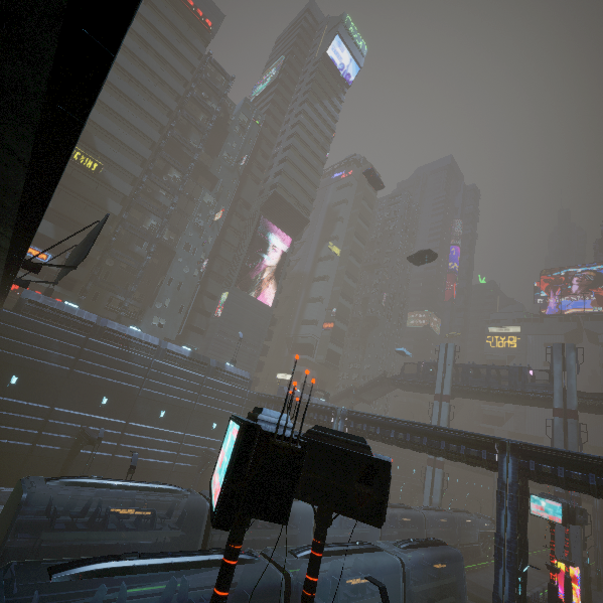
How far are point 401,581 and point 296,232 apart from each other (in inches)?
2104

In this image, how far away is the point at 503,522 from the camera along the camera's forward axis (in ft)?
62.8

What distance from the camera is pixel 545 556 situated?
2409 inches

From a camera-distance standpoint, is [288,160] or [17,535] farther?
[288,160]

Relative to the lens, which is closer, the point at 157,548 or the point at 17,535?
the point at 17,535

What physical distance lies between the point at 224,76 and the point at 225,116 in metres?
5.78

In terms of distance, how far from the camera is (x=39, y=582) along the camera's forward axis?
1098 cm

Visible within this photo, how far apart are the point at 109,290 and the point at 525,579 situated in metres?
45.2

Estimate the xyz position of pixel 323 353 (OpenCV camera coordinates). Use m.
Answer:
(5.05, 12.24, 74.25)

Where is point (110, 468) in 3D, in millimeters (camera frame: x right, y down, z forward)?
(-16931, 14823, 27816)

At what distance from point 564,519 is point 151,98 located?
61.4m

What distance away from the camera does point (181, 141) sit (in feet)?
154

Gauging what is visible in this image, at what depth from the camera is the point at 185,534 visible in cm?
1537

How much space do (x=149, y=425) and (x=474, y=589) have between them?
3690 centimetres

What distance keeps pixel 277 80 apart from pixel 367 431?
233 feet

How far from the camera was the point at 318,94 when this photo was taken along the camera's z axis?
218 ft

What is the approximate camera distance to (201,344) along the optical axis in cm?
4957

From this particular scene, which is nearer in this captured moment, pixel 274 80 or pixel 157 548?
pixel 157 548

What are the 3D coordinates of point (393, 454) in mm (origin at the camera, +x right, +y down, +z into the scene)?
(16996, 28581, 59548)

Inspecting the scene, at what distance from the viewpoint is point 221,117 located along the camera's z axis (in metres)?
54.8

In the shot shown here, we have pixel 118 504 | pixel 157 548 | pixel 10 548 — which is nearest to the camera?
pixel 10 548

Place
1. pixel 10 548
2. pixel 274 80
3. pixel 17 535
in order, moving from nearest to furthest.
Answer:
pixel 17 535 < pixel 10 548 < pixel 274 80

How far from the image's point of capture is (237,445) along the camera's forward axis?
480 centimetres
